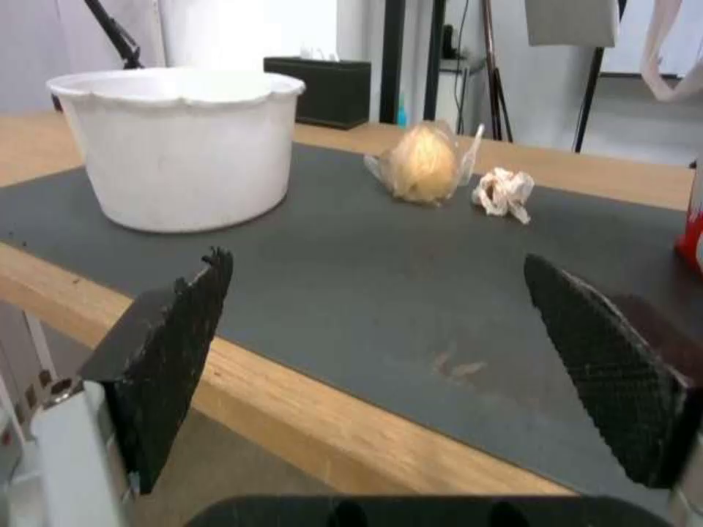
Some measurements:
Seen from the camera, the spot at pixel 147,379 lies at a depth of 76 millimeters.
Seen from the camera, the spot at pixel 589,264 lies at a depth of 330 millimeters.
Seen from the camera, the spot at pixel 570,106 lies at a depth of 2538 millimeters.
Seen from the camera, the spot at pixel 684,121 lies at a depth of 2280 millimeters.
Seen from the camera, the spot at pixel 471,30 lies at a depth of 2637 millimeters.
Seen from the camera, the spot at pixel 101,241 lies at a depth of 313 millimeters.
